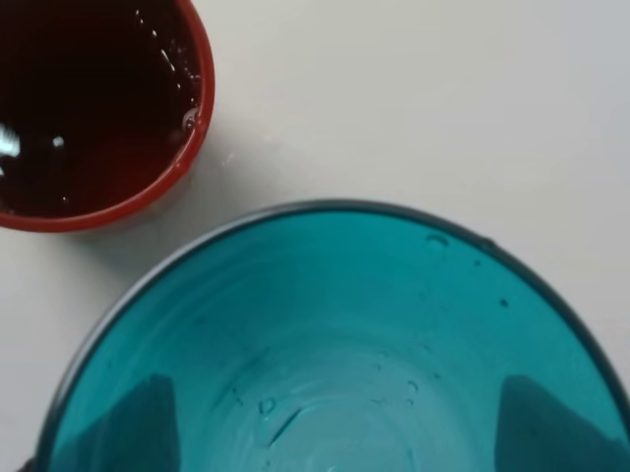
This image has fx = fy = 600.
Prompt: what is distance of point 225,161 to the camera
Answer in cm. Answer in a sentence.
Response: Measured from the camera, point 225,161 is 25.3 centimeters away.

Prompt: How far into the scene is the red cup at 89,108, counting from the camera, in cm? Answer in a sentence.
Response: The z-distance from the camera to the red cup at 89,108 is 22.4 centimeters.

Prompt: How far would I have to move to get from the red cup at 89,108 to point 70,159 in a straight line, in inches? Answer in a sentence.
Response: The estimated distance from point 70,159 to the red cup at 89,108 is 0.8 inches.

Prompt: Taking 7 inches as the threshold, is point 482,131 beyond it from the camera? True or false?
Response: True

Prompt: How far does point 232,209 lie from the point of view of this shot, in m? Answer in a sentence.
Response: The distance between the lens and point 232,209 is 0.252 meters.

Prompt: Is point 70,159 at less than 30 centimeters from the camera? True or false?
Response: True

